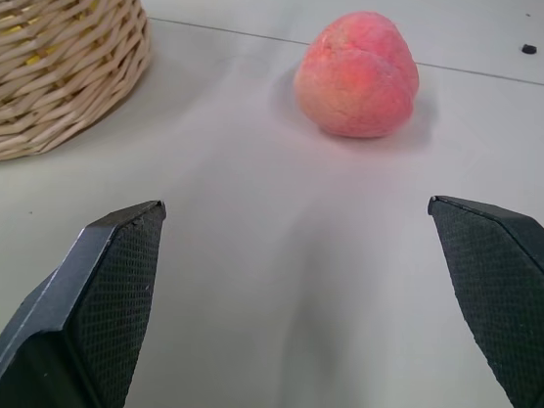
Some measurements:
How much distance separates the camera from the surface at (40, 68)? roughly 192 millimetres
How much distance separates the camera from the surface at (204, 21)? roughly 323 millimetres
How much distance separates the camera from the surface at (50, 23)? roughly 188 millimetres
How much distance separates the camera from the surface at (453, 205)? roughly 93 millimetres
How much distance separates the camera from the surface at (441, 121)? roughly 238 millimetres
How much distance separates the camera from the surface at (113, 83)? roughly 231 millimetres
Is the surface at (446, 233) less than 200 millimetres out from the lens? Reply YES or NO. YES
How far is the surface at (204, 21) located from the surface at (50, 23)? roughly 160 millimetres
